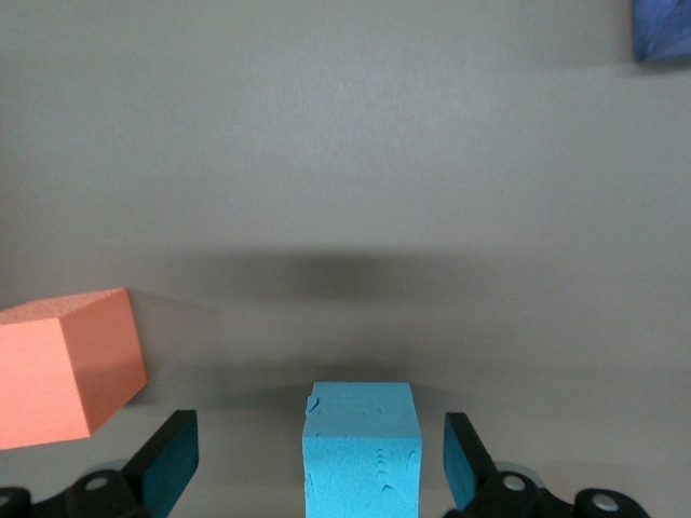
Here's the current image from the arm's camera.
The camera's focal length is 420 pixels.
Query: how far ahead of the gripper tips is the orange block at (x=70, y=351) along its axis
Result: 0.036 meters.
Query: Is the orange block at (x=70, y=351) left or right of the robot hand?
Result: Left.
